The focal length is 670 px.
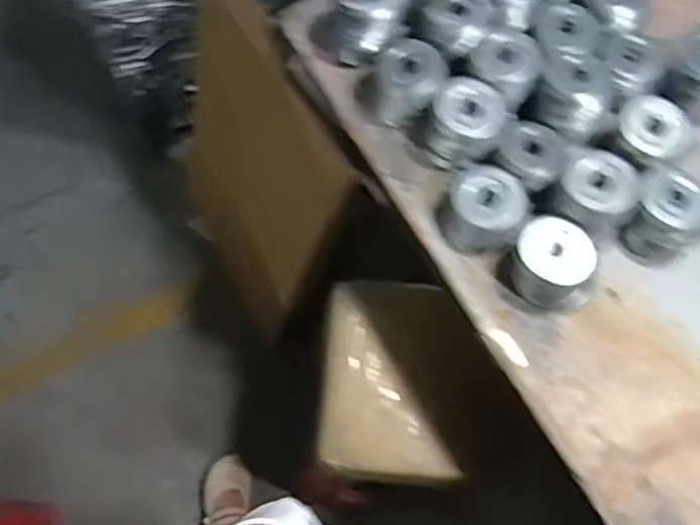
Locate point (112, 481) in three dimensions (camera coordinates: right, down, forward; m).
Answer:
(-0.497, 0.457, 1.401)

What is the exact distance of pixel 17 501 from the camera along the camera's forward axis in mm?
1342

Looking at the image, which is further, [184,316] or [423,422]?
[184,316]

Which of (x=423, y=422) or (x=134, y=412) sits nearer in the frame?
(x=423, y=422)

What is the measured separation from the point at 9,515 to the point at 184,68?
97.8 cm

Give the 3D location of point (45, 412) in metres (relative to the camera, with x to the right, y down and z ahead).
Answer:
(-0.634, 0.312, 1.397)

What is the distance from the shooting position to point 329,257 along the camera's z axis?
1.121 m

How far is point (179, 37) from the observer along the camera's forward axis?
1360 millimetres

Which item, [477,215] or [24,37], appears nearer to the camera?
[477,215]

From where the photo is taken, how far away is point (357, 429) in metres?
0.954

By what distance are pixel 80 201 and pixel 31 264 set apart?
213 millimetres

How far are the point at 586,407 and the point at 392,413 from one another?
289mm

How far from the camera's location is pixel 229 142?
134.7 centimetres

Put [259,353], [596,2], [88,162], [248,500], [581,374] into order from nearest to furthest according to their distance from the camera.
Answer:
[581,374], [596,2], [248,500], [259,353], [88,162]

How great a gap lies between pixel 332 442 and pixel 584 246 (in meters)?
0.437

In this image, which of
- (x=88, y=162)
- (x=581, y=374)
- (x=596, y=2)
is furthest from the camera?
(x=88, y=162)

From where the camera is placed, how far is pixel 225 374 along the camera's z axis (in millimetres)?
1509

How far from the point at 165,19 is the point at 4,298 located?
2.688 feet

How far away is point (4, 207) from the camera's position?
1.757 metres

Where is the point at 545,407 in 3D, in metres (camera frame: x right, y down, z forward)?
(0.224, 0.166, 0.769)

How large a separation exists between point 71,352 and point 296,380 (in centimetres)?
48.7

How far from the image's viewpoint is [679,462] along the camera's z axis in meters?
0.751

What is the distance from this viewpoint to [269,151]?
1.310m
